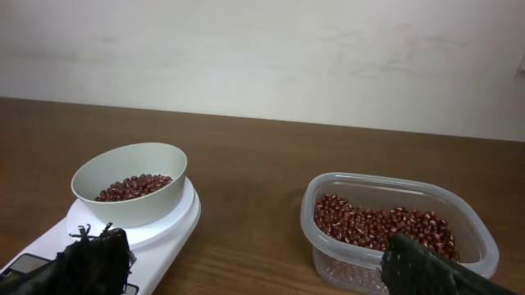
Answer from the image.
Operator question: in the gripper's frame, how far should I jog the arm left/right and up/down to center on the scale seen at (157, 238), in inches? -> To center the scale seen at (157, 238) on the tool axis, the gripper moves 4.3 in left and 5.2 in down.
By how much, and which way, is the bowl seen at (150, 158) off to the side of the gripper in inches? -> The sideways correction needed to align the end effector with the bowl seen at (150, 158) is 5.8 in left.
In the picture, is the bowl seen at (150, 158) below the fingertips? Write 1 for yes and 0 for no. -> 0.
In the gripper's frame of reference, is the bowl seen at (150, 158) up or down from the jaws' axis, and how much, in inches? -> The TCP, moving up or down in the gripper's own frame to center on the bowl seen at (150, 158), needs to go 3.5 in down.
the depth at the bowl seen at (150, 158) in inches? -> The photo places the bowl seen at (150, 158) at a depth of 13.8 in.
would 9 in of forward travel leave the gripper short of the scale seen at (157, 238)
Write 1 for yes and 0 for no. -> 0
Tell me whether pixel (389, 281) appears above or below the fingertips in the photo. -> Pixel (389, 281) appears below the fingertips in the photo.
